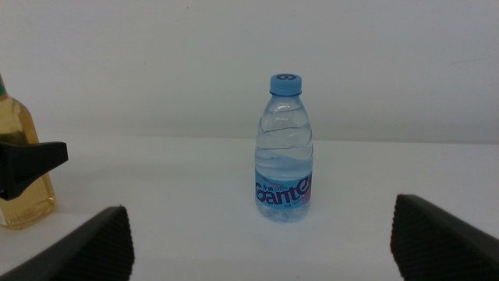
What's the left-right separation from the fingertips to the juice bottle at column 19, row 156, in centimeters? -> 22.6cm to the left
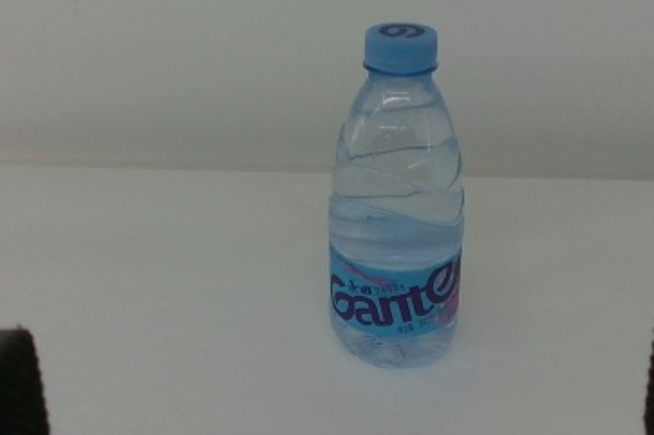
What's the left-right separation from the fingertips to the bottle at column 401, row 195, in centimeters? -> 3.0cm to the right
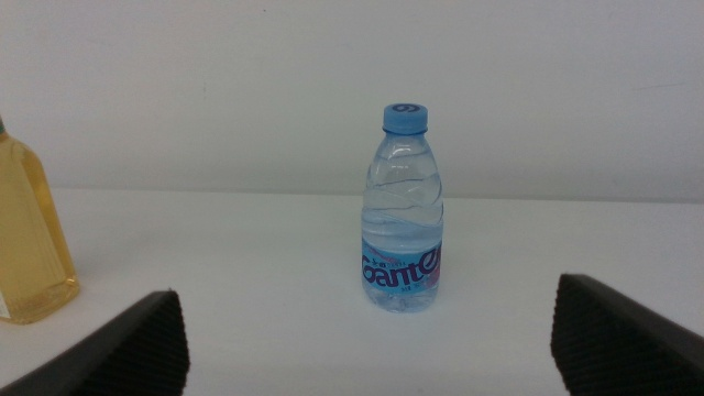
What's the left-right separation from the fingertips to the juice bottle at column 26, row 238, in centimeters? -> 25.3cm to the left
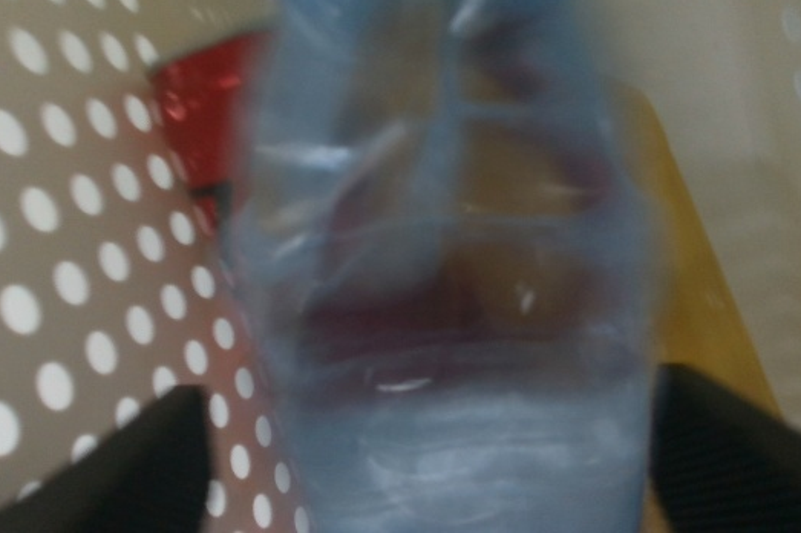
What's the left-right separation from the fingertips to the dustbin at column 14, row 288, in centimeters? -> 9.0cm to the left
